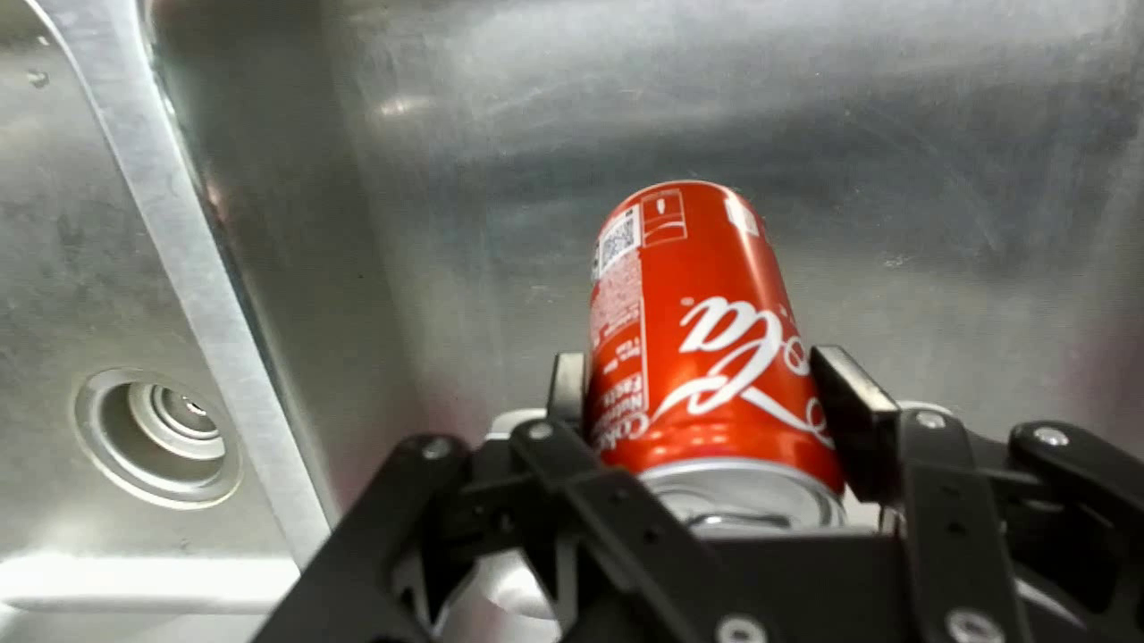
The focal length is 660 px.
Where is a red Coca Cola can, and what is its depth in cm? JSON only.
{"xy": [704, 409], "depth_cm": 12.5}
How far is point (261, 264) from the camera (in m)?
0.22
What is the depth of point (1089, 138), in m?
0.27
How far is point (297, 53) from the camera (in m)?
0.23
